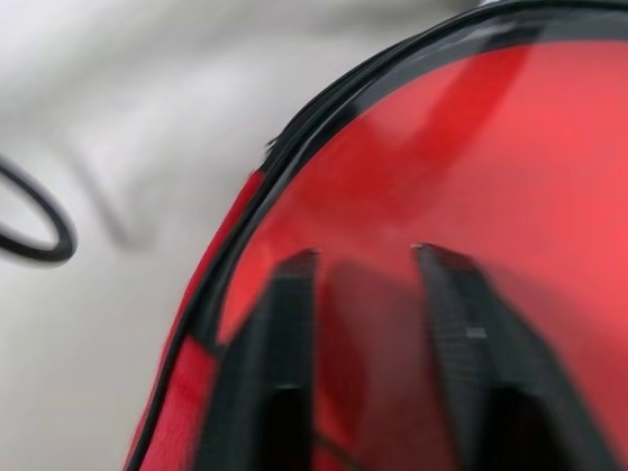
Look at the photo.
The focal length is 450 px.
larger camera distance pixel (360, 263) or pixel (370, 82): pixel (370, 82)
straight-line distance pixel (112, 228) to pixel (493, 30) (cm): 14.9
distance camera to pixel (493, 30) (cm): 13.3
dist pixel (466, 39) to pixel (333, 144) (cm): 5.6
